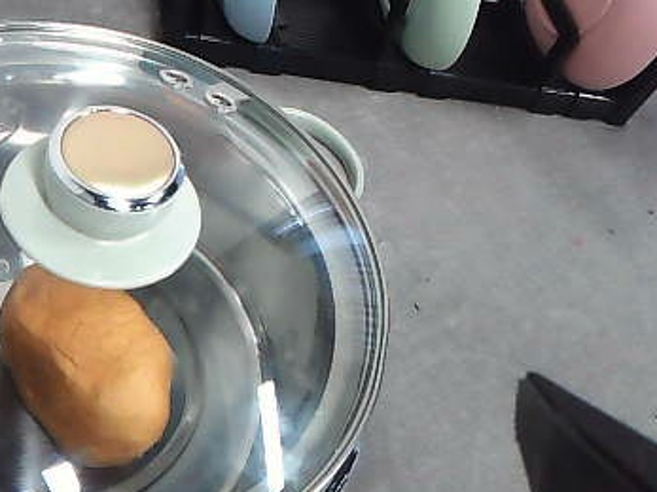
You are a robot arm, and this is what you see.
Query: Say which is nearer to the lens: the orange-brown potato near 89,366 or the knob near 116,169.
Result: The knob
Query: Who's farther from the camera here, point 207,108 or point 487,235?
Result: Point 487,235
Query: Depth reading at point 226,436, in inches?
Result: 16.3 in
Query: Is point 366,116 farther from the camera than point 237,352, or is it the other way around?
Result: Point 366,116
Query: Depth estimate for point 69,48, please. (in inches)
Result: 14.9 in
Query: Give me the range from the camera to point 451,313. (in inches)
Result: 22.2 in
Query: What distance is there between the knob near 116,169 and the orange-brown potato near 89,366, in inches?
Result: 3.9 in
